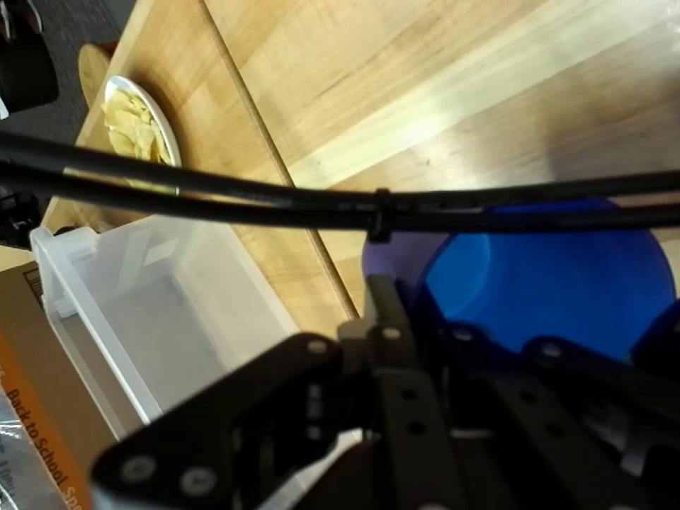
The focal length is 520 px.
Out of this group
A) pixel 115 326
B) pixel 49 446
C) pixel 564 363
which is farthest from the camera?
pixel 49 446

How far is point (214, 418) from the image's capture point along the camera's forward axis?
0.304 feet

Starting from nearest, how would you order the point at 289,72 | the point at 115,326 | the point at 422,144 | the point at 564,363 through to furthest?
the point at 564,363
the point at 422,144
the point at 289,72
the point at 115,326

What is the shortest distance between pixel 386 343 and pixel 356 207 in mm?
37

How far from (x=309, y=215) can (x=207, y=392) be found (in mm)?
55

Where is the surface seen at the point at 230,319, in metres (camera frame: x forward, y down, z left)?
(0.576, 0.072, 0.123)

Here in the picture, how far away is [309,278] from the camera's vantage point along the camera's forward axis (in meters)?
0.433

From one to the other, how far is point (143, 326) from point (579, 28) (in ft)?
1.282

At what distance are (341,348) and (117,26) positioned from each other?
10.020 feet

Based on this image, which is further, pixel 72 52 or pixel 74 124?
pixel 74 124

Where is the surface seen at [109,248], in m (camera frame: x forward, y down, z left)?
(0.437, -0.006, 0.199)

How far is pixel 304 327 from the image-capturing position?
1.541 ft

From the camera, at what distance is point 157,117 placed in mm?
461

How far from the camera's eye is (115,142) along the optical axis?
549mm

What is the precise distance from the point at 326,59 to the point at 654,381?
254mm

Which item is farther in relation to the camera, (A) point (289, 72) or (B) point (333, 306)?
(B) point (333, 306)

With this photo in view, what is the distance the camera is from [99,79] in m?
1.434

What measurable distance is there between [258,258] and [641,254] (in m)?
0.351

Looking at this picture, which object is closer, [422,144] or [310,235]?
[422,144]

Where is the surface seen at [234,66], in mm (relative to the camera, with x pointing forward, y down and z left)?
(387, -142, 79)

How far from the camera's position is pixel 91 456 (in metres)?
0.564

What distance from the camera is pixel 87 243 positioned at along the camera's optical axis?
0.427 meters

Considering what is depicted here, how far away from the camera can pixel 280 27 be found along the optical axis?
0.326 metres
